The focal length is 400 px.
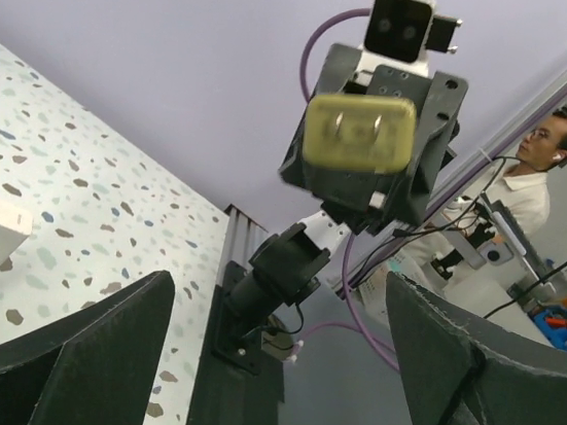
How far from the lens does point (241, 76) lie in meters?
0.716

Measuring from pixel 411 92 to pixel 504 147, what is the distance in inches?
23.60

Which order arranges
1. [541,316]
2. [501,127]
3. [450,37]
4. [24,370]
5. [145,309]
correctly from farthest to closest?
[541,316] → [501,127] → [450,37] → [145,309] → [24,370]

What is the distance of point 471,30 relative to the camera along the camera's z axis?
2.250 feet

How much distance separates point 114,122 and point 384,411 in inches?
26.79

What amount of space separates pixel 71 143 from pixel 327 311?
1.704 ft

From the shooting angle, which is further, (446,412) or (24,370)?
(446,412)

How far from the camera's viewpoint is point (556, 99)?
71.1cm

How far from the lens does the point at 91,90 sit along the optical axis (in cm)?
71.6

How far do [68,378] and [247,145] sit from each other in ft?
2.325

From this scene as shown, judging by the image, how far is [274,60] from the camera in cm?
70.5

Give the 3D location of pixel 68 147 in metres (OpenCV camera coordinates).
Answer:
(-0.304, -0.092, 0.577)

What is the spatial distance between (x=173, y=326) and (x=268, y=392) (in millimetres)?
140

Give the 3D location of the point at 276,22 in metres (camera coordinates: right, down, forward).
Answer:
(-0.012, -0.323, 0.679)

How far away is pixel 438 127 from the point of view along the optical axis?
0.228m

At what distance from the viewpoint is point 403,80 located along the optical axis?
261mm

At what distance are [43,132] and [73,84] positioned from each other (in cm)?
18.7

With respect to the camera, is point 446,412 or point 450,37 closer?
point 446,412

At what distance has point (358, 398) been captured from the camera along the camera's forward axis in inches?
24.06

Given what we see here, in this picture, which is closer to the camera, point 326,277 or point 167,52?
point 167,52

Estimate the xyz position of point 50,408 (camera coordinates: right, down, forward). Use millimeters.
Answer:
(-43, 36, 76)

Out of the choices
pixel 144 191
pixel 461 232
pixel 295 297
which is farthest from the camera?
pixel 461 232

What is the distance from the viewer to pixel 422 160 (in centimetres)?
24.2
